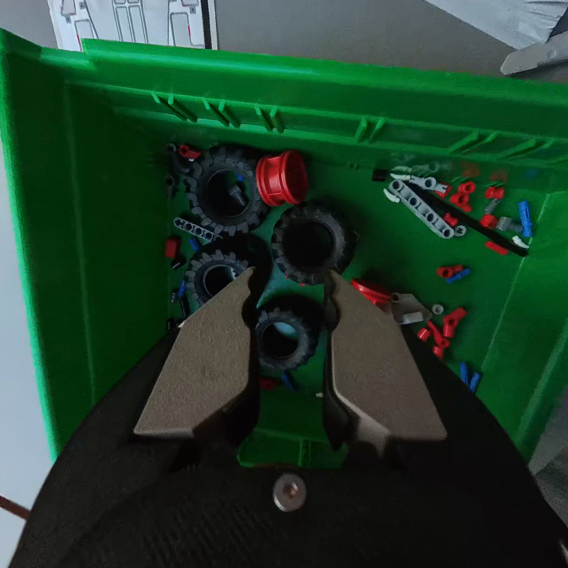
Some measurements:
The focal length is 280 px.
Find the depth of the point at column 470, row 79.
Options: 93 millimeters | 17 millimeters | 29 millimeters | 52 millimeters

93 millimeters

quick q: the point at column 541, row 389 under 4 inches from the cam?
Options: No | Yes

No

